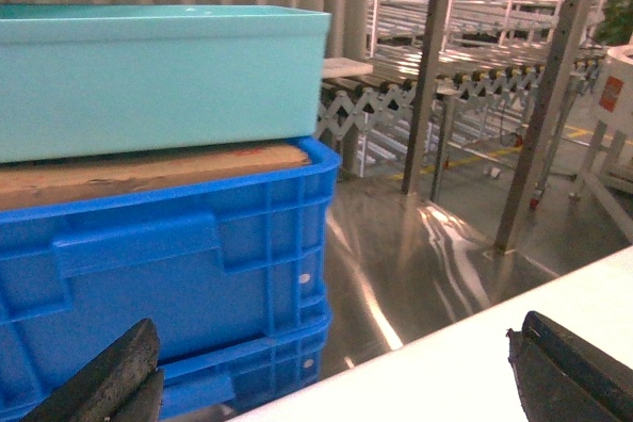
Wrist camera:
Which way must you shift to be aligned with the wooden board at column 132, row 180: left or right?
Left
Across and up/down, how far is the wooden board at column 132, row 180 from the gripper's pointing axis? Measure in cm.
Left: 13.9 cm and down: 6.1 cm
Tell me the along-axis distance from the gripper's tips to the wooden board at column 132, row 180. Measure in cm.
Approx. 23.6 cm
